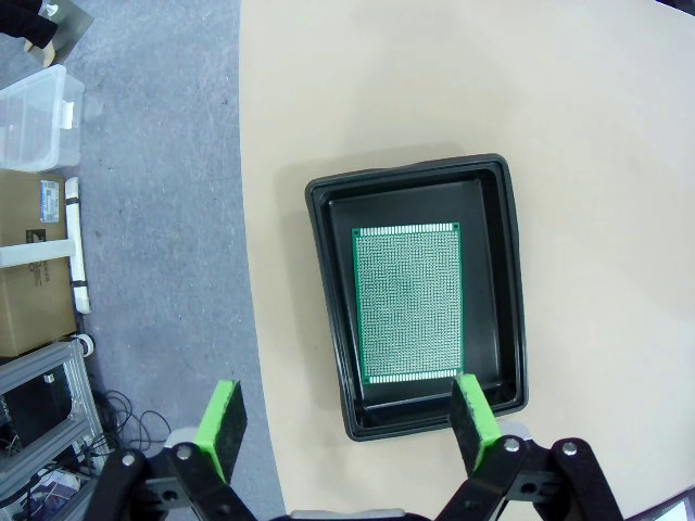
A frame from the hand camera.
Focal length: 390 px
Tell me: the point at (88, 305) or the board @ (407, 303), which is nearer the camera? The board @ (407, 303).
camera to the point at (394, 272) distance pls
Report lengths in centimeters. Around 28cm.
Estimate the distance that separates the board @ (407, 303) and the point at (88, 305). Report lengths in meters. Around 1.37m.
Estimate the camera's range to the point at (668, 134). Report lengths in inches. Around 10in.
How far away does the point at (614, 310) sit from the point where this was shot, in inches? Around 11in.
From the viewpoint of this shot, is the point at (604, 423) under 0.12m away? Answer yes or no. No.
